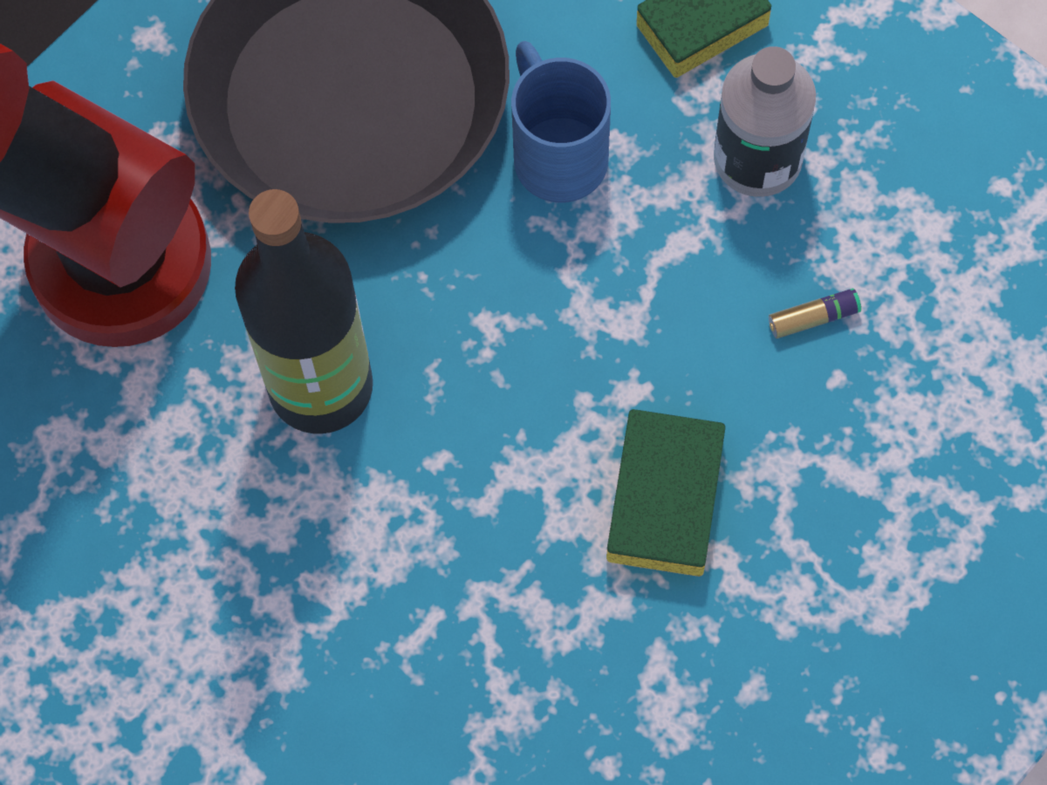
Input: Any idea how far the sponge at (698,28) is from pixel (35,120)?
[A] 3 feet
[B] 2 feet
[C] 5 feet
[D] 9 feet
Output: [B]
Input: Looking at this photo, what's the depth of the bottle at (763,123)?
[A] 3 feet
[B] 6 feet
Output: [B]
Input: how far away is pixel (887,221) from pixel (61,303)
[A] 2 feet
[B] 1 foot
Output: [A]
Input: Distance of the sponge at (698,28) from camera < 4 feet?
[A] No
[B] Yes
Output: [A]
